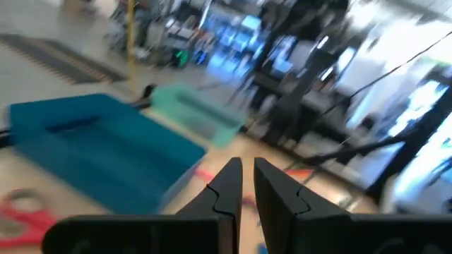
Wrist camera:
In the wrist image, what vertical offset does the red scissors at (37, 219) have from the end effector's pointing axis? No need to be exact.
Down 13 centimeters
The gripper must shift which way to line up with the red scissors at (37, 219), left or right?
Left
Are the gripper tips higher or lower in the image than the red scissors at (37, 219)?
Higher
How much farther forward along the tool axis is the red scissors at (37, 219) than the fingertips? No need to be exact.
Roughly 11 centimeters
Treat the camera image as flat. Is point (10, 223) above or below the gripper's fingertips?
Below
